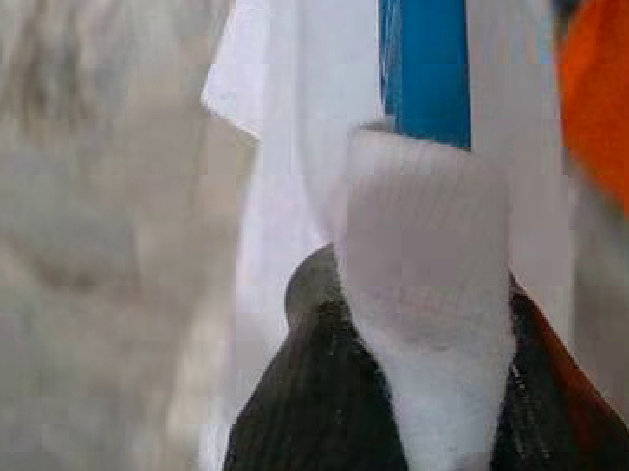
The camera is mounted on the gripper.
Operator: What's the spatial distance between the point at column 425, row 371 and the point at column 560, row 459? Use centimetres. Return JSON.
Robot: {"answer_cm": 1.3}
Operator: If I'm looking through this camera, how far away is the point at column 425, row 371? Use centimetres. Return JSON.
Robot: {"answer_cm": 6.1}
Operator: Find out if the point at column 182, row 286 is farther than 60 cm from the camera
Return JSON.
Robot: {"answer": true}
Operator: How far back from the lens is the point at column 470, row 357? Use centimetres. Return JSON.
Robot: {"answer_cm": 6.2}
